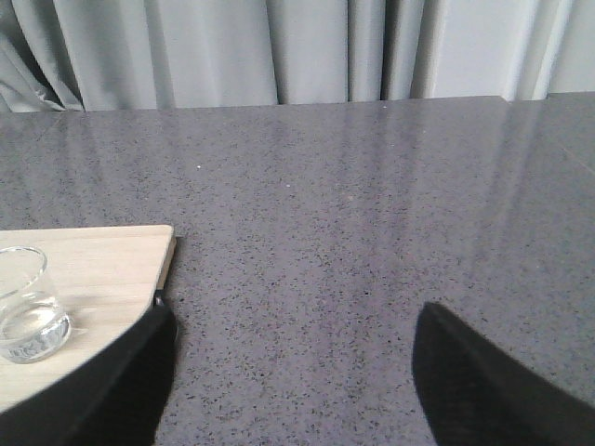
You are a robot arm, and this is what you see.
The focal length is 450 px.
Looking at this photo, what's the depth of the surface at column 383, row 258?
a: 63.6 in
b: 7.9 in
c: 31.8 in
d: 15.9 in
d
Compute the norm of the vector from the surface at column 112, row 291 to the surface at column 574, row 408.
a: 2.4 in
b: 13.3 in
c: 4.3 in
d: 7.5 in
b
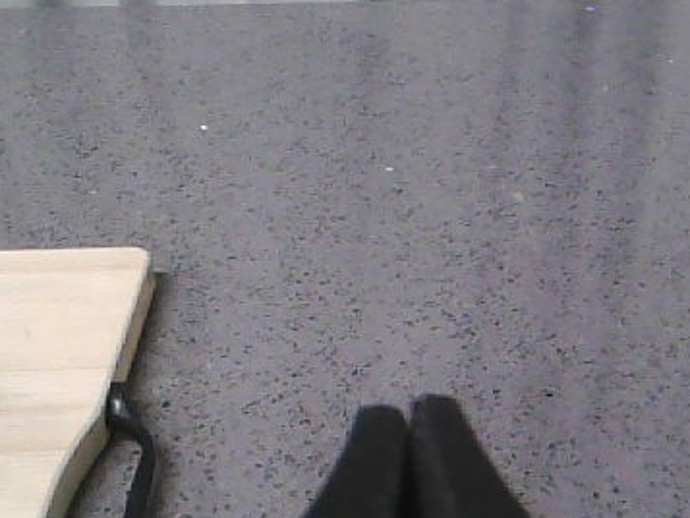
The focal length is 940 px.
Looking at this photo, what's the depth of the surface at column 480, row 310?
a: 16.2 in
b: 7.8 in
a
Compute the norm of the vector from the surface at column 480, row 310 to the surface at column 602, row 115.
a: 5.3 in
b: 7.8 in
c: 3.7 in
b
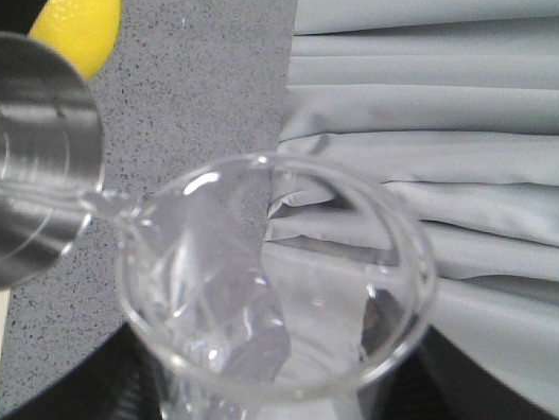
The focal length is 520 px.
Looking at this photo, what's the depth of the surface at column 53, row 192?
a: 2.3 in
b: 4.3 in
b
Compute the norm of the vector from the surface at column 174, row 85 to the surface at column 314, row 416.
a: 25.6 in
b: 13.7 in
b
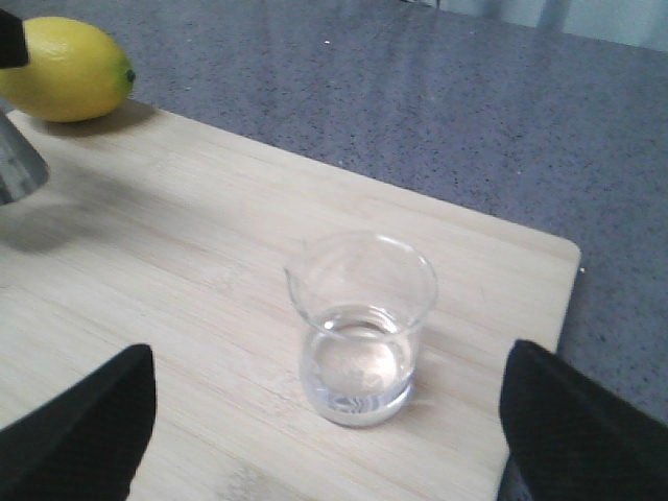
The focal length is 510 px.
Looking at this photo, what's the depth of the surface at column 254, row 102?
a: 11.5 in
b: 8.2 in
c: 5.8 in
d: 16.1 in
d
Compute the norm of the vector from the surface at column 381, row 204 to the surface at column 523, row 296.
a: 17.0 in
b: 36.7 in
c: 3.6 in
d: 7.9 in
c
